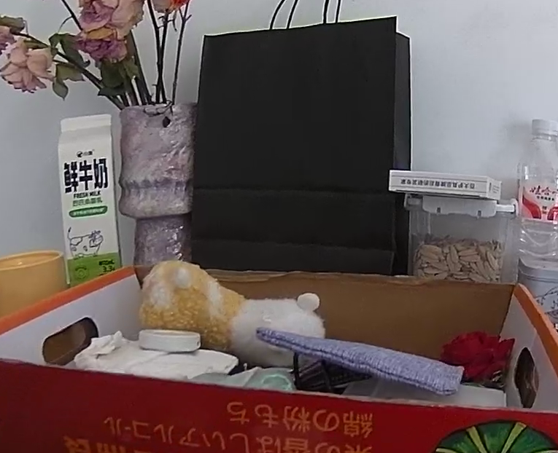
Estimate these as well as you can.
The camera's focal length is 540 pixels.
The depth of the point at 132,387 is 22 centimeters.
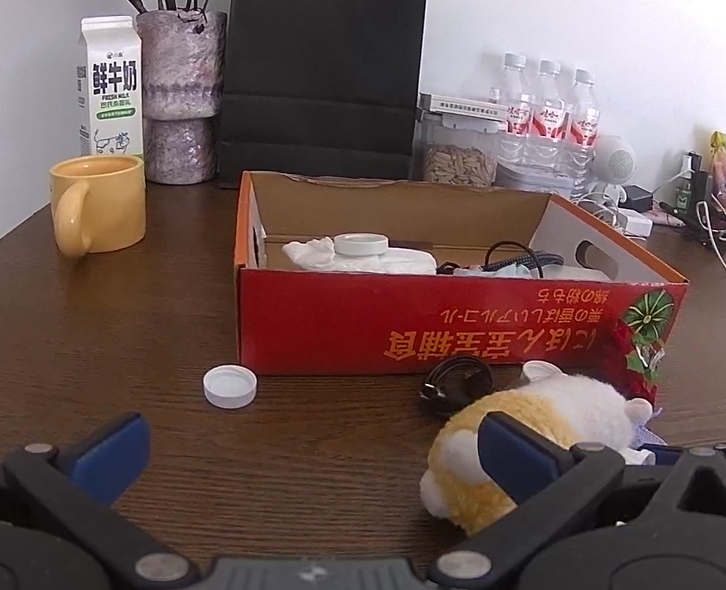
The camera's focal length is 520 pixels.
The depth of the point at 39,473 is 8 centimeters.
